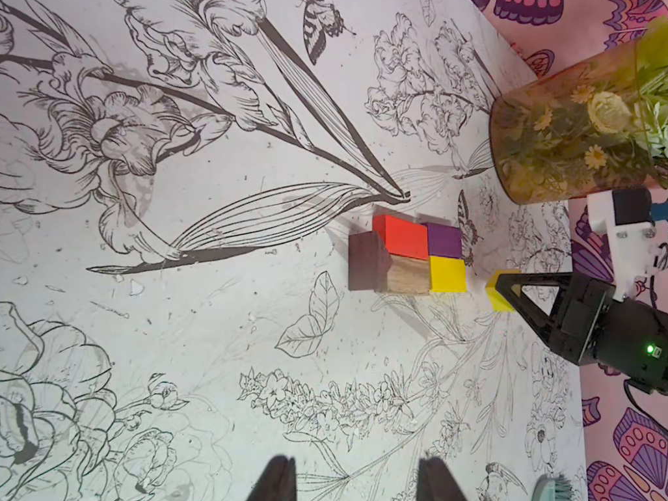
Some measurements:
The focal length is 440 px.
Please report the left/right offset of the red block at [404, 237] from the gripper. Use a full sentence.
The off-center distance of the red block at [404, 237] from the gripper centerline is 0.038 metres to the right.
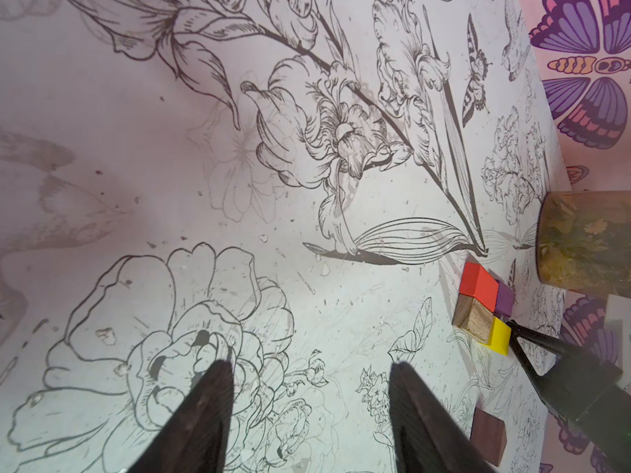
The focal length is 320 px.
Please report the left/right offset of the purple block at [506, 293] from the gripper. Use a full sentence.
The off-center distance of the purple block at [506, 293] from the gripper centerline is 0.219 metres to the right.
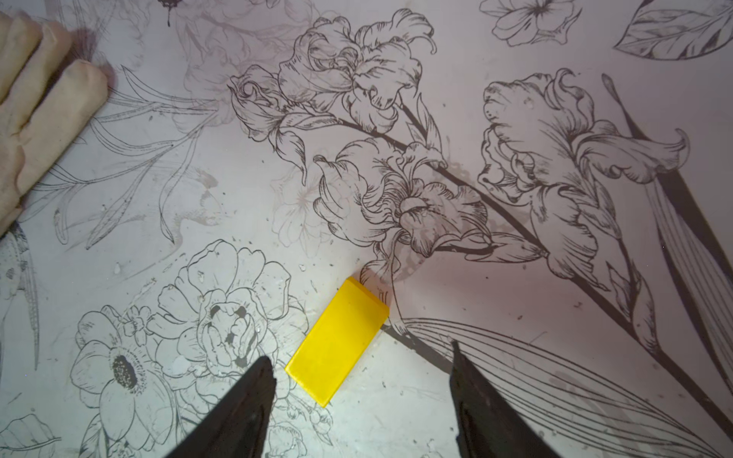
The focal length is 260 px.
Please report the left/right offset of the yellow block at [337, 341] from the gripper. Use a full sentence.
The off-center distance of the yellow block at [337, 341] from the gripper centerline is 0.014 metres to the left.
